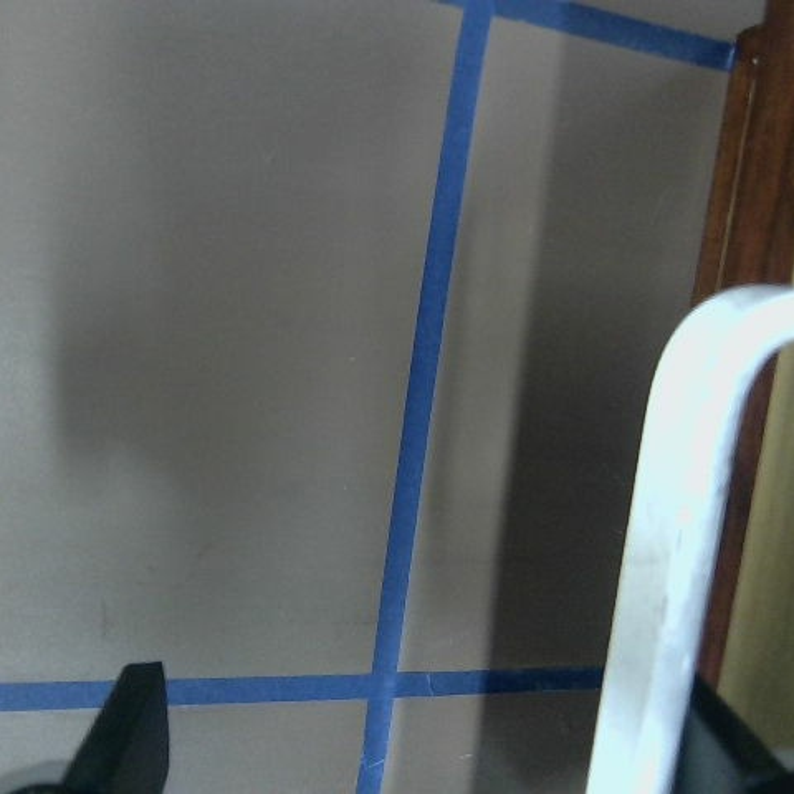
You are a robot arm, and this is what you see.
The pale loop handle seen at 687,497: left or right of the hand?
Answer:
For the pale loop handle seen at 687,497, it's right.
